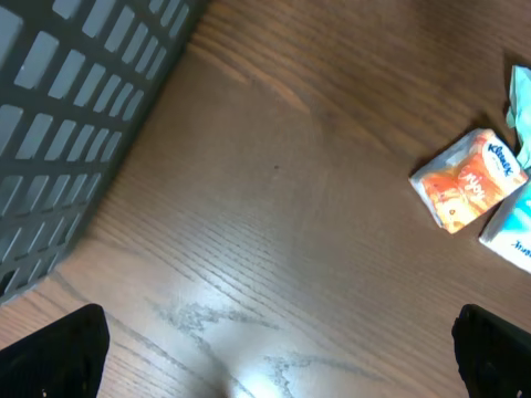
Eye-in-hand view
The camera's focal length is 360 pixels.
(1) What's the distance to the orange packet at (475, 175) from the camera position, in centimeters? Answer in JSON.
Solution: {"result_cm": 27.1}
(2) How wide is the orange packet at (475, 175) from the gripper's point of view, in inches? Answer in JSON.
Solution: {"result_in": 2.9}
